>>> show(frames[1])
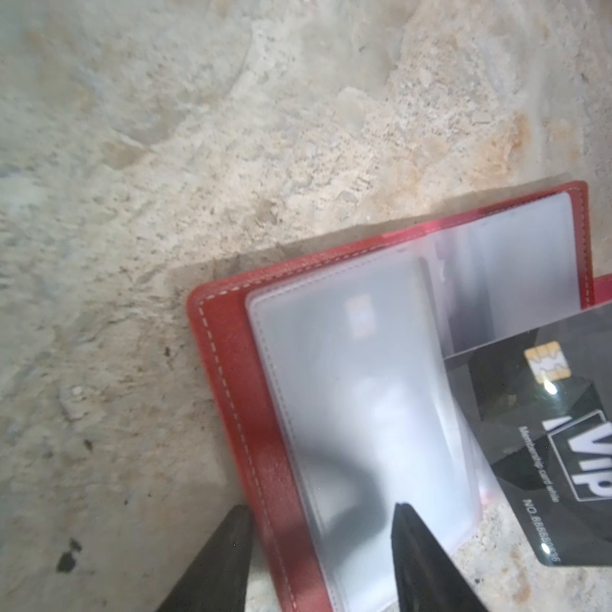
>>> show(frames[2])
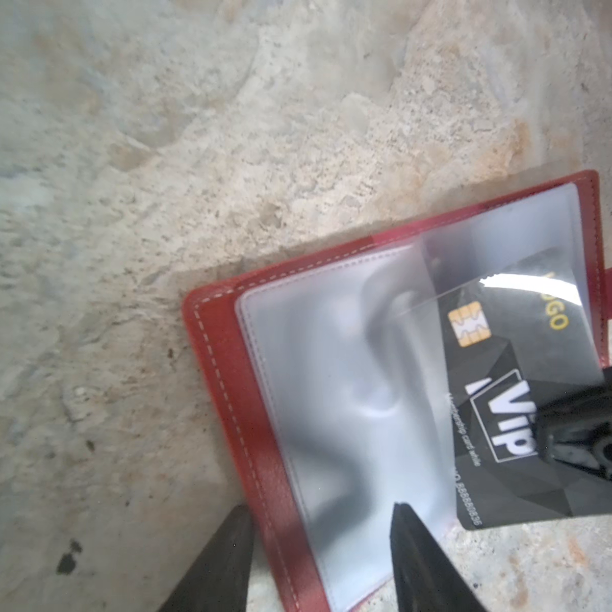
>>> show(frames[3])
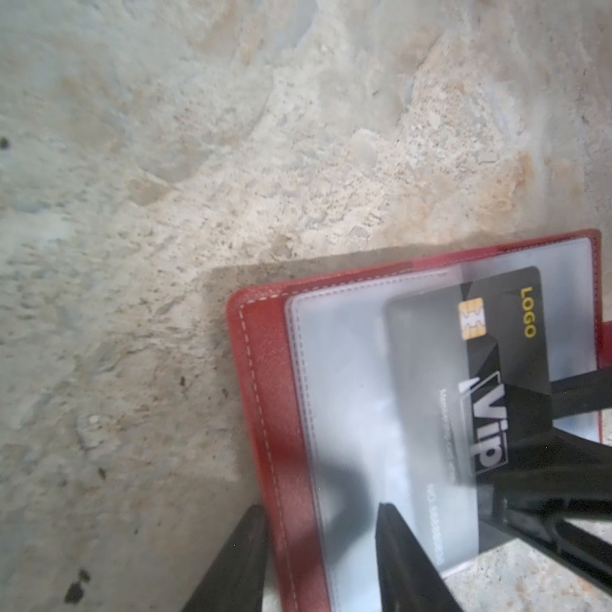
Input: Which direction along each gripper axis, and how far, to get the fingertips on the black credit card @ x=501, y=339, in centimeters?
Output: 6.2 centimetres to the right; 3.1 centimetres up; 3.9 centimetres forward.
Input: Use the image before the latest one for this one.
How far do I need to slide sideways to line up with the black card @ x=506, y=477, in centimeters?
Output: 6.5 centimetres to the right.
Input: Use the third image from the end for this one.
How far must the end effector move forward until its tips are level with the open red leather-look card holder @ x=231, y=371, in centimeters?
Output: 1.6 centimetres.
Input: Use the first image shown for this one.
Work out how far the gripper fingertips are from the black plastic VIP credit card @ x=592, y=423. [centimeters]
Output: 8.2 centimetres.
